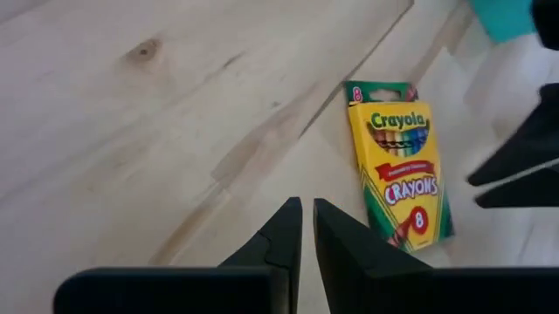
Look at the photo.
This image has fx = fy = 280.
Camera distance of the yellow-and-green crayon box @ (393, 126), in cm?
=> The depth is 18.2 cm.
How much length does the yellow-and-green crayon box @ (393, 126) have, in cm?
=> 11.2 cm.
